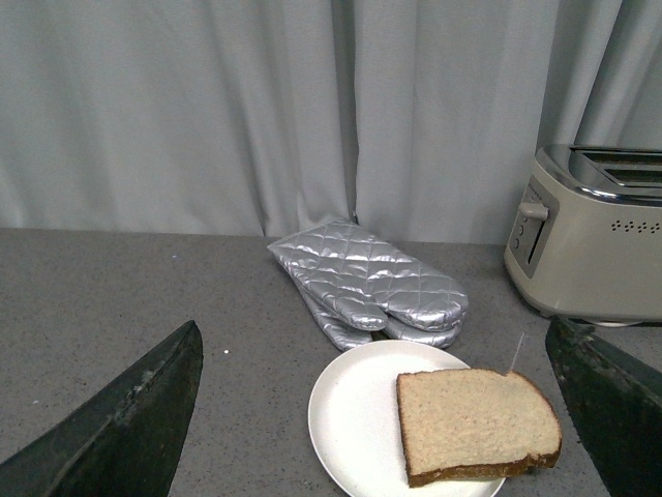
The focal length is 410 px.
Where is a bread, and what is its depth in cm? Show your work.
Position in the image: (476, 422)
Edges: (401, 432), (554, 413)
Size in the image = sqrt((554 - 401)^2 + (432 - 413)^2) = 154 px
Actual size ≈ 13.8 cm
Depth = focal length * actual size / size in the image = 410 * 13.8 / 154 = 36.7 cm
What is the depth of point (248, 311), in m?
0.53
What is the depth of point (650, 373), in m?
0.07
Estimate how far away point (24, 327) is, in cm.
49.2
